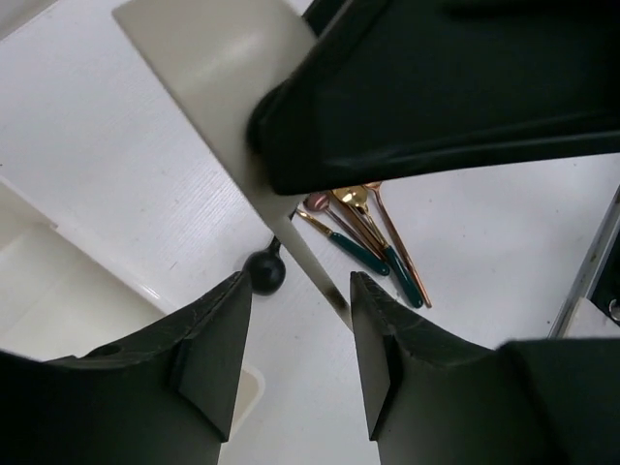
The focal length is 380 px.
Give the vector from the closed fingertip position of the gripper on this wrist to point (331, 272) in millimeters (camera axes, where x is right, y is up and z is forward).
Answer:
(27, -23, 279)

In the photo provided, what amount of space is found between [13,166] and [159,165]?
0.131 m

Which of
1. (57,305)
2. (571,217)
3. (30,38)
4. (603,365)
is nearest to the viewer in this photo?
(603,365)

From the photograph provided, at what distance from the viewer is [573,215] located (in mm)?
550

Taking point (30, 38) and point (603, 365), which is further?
point (30, 38)

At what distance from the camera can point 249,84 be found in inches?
2.51

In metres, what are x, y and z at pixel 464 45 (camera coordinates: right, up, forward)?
(0.024, 0.030, 0.059)

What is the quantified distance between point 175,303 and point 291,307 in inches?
4.64

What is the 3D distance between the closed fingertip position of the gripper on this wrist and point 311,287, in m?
0.272

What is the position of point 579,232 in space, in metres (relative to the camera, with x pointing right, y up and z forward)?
(0.390, 0.007, 0.547)

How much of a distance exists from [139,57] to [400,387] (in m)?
0.457

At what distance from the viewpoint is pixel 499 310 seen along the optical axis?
1.591 feet

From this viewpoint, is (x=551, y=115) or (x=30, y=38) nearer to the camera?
(x=551, y=115)

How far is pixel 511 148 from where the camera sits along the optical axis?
2.48 inches

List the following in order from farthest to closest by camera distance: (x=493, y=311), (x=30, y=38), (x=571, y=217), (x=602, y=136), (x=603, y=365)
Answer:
(x=571, y=217) → (x=493, y=311) → (x=30, y=38) → (x=602, y=136) → (x=603, y=365)

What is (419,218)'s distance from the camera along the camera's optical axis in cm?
47.4

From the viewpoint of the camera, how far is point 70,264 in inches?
13.86

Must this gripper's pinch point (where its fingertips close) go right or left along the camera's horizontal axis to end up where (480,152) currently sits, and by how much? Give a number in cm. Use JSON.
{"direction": "right", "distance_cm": 3.4}

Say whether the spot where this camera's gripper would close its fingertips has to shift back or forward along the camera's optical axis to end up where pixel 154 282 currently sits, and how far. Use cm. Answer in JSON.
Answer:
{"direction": "forward", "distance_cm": 22.5}

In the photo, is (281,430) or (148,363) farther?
(281,430)

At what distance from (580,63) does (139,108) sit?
1.386ft

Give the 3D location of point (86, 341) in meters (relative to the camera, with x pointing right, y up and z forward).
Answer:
(-0.207, -0.095, 0.344)

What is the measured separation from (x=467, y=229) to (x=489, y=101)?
0.463m

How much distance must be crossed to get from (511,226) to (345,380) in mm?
307

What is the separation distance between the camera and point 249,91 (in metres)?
0.064

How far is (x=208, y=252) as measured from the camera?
0.394 m

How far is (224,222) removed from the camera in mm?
404
